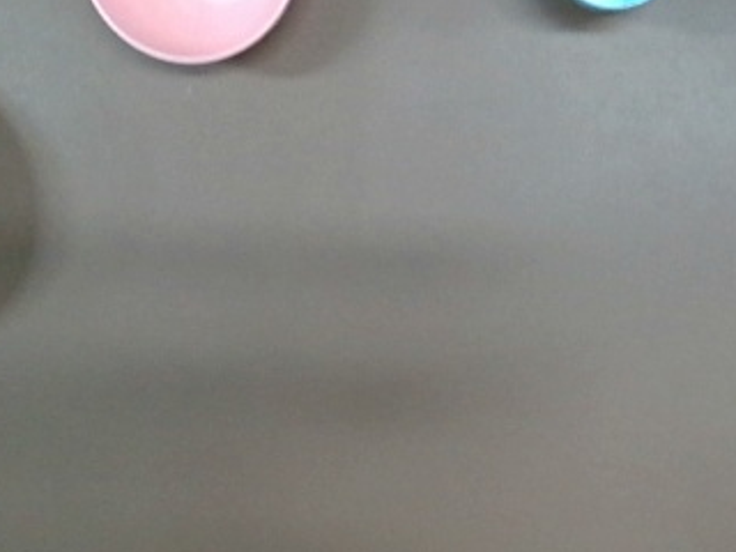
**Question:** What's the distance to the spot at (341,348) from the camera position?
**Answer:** About 618 millimetres.

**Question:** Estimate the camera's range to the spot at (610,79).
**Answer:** About 562 millimetres.

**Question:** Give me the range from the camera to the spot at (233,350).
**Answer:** About 632 millimetres.

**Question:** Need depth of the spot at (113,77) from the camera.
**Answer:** About 621 millimetres.

